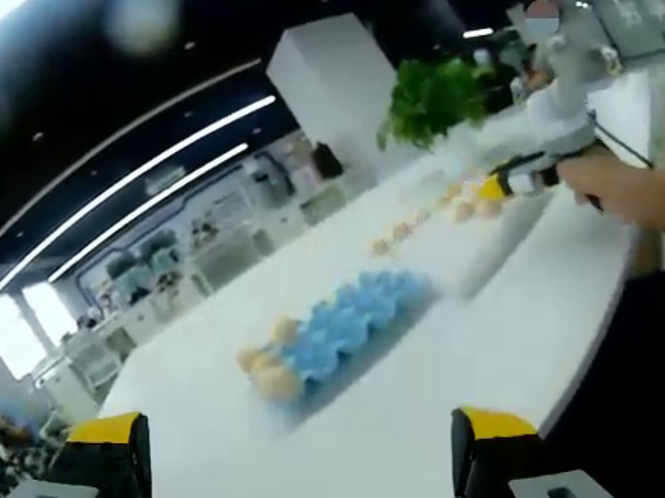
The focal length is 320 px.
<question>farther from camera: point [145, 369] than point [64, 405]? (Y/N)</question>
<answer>N</answer>
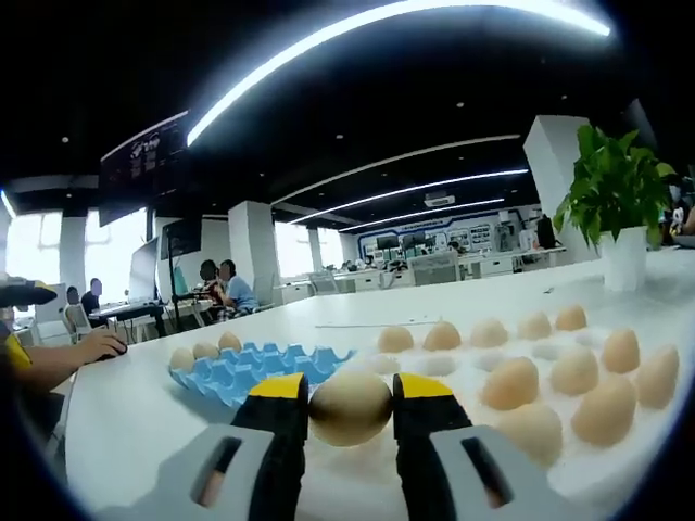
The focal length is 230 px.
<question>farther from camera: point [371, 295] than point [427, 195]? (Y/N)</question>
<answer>N</answer>
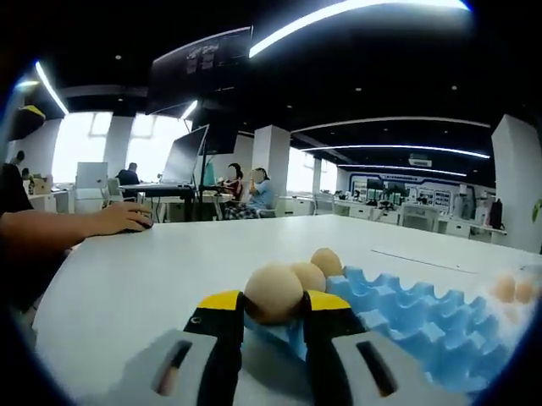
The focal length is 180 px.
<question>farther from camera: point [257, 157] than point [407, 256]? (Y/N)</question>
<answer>Y</answer>
